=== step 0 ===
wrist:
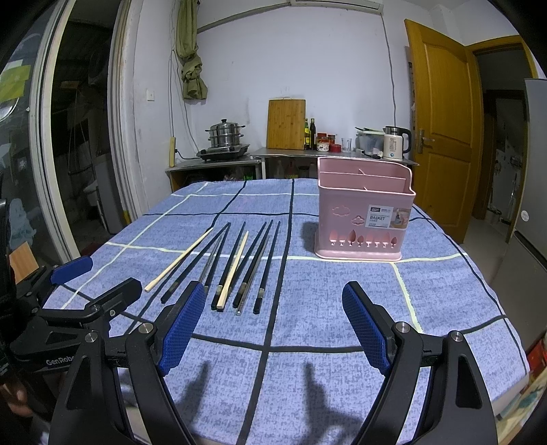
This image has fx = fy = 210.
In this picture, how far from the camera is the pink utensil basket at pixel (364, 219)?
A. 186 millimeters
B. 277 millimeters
B
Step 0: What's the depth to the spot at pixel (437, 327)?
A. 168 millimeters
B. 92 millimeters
A
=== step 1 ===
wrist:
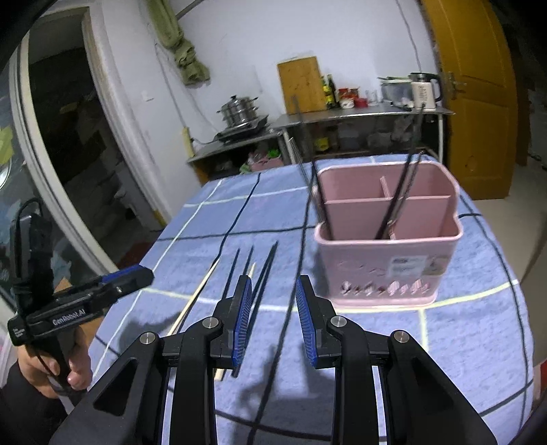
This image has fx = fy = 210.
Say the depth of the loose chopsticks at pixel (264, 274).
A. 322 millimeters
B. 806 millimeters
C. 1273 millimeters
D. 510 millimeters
A
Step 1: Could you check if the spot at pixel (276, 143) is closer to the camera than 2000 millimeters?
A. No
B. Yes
B
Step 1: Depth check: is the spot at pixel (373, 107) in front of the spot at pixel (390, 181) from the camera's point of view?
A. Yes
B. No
B
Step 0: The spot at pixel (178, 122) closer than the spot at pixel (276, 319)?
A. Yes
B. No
B
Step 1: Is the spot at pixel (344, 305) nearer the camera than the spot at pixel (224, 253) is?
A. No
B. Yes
B
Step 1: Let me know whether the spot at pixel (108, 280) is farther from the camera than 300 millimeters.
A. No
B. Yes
A
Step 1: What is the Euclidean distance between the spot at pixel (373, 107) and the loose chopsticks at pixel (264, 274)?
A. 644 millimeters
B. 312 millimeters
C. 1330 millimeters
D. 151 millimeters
C
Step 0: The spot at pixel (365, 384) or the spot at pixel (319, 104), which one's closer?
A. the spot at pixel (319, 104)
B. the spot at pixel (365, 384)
B
